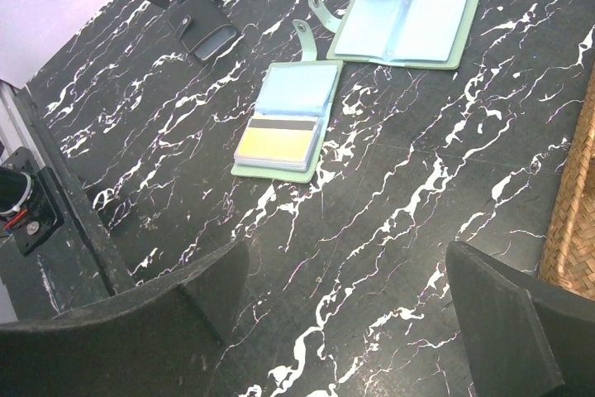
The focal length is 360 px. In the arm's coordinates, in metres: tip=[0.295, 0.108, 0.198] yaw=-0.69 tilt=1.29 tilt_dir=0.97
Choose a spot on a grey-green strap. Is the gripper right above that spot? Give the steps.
Grey-green strap: pixel (329, 21)
Spot straight below the gripper: (408, 303)
Gap right in the picture ≈ -0.073 m
Gap up in the picture ≈ 0.351 m
Picture right, in the arm's axes = (cos(yaw), sin(yaw)) = (cos(-0.69), sin(-0.69)) = (0.771, -0.637)
Picture up, in the arm's axes = (-sin(yaw), cos(yaw)) = (0.637, 0.771)
Move = gap right × picture right + gap up × picture up = -0.073 × (0.771, -0.637) + 0.351 × (0.637, 0.771) = (0.167, 0.317) m
Target = tip + move = (0.295, 0.108) + (0.167, 0.317) = (0.462, 0.425) m
Length of the move = √(0.167² + 0.317²) = 0.358 m
Lined up (within 0.02 m)? 0.358 ≥ 0.02, so no
